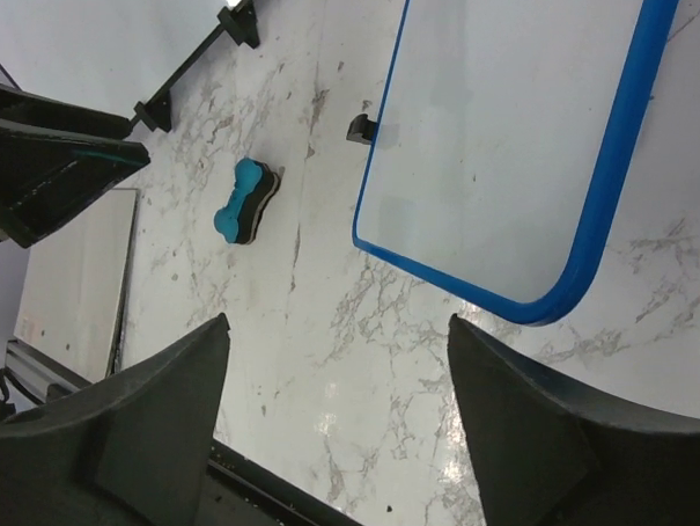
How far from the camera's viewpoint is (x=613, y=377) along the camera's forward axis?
0.23m

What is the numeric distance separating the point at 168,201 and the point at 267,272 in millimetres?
180

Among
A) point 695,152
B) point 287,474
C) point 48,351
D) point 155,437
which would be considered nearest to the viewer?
point 155,437

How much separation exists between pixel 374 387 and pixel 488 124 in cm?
21.1

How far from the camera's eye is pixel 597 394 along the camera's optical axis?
0.09m

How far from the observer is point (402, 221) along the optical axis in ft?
0.73

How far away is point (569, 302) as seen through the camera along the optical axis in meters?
0.11

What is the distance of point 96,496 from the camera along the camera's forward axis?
0.07 m

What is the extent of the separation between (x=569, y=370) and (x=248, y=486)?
0.941 ft

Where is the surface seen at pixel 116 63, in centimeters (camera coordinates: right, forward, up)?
(-24.2, 46.2, 20.7)

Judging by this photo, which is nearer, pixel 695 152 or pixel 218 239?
pixel 695 152

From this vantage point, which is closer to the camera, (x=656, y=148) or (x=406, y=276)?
(x=656, y=148)

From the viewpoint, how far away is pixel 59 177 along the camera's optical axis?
259 millimetres

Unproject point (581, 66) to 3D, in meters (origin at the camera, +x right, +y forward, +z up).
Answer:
(0.062, 0.121, 0.052)

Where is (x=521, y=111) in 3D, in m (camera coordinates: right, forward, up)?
(0.054, 0.144, 0.048)

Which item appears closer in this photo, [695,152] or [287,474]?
[695,152]

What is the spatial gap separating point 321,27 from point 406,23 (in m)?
0.11

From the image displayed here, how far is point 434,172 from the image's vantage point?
0.20 m

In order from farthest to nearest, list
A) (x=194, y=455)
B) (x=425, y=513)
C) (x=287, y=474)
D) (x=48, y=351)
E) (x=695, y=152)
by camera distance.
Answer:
(x=48, y=351) → (x=287, y=474) → (x=425, y=513) → (x=695, y=152) → (x=194, y=455)

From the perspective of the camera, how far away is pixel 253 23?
1.365 feet

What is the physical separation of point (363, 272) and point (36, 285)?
0.60 metres

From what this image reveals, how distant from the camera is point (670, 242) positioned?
8.71 inches

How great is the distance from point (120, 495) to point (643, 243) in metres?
0.25
